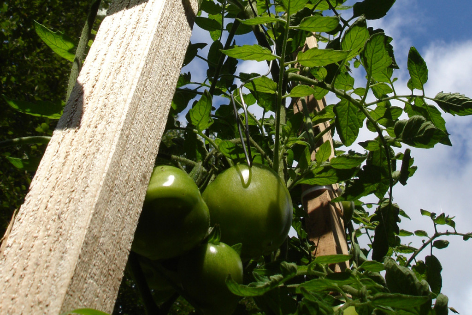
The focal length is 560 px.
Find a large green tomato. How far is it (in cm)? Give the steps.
Location: (250, 208)
Opposite edges: (227, 170), (275, 249)
Size in the image = sqrt((275 - 227)**2 + (249 - 170)**2) = 92 px
Real size ~ 8.7 cm
Distance = focal length * real size / size in the image = 560 * 8.7 / 92 = 53.0 cm
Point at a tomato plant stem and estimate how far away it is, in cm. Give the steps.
Location: (279, 99)
Opposite edges: (280, 177), (289, 1)
Size in the image = sqrt((289 - 280)**2 + (177 - 1)**2) = 176 px
Real size ~ 17.9 cm
Distance = focal length * real size / size in the image = 560 * 17.9 / 176 = 57.0 cm
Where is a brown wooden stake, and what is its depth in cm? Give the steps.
Location: (320, 198)
Opposite edges: (309, 38), (337, 270)
Size in the image = sqrt((337 - 309)**2 + (270 - 38)**2) = 234 px
Real size ~ 29.6 cm
Distance = focal length * real size / size in the image = 560 * 29.6 / 234 = 70.8 cm
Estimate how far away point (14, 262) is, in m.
0.374
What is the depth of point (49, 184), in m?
0.399
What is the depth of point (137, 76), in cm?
43.0
